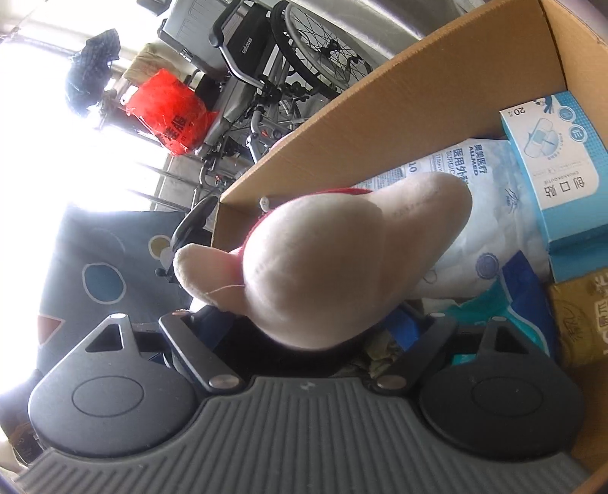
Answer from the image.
Depth to the surface at x=126, y=159, please. -> 125.6 cm.
Distance of the surface at x=471, y=155 from the lens? -> 20.1 cm.
Is the gap between the camera and the surface at x=163, y=73 smaller than 44 cm? (Y/N) -> N.
What's the range from the camera to the surface at x=515, y=339? -> 6.6 cm.
